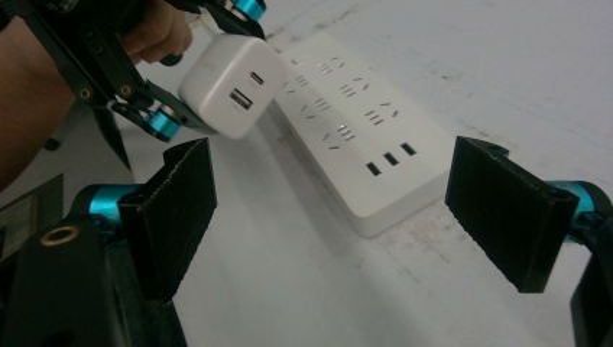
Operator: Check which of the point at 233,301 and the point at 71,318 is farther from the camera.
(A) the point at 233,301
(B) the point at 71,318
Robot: A
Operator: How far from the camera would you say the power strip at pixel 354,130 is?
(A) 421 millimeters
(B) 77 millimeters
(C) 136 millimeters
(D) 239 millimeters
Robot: D
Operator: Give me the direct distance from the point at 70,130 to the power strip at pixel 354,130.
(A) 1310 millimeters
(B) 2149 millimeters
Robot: B
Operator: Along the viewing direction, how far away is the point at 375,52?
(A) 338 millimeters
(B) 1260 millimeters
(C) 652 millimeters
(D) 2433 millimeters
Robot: A
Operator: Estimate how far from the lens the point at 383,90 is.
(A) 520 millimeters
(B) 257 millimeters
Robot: B
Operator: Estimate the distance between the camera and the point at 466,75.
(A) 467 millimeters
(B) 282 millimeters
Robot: B
